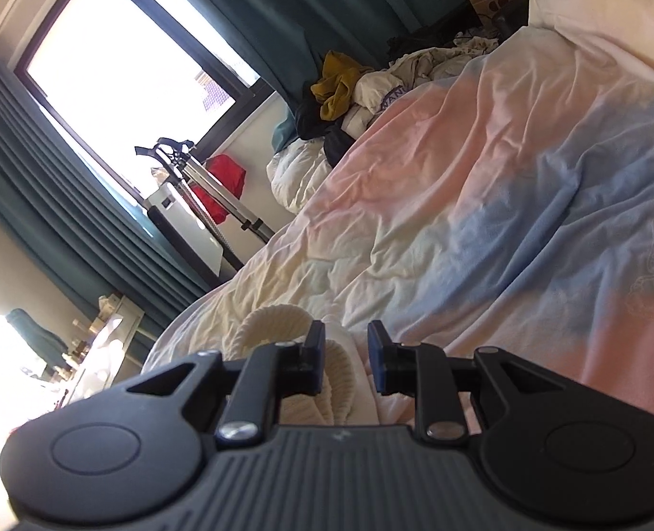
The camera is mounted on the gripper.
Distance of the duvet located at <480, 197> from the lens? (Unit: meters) 0.347 m
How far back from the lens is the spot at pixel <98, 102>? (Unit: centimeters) 151.8 cm
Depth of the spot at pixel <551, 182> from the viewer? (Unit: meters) 0.290 m
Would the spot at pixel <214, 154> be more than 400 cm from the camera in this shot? no
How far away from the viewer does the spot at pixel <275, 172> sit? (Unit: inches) 53.7 in
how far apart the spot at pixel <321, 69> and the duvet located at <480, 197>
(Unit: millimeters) 1280 mm
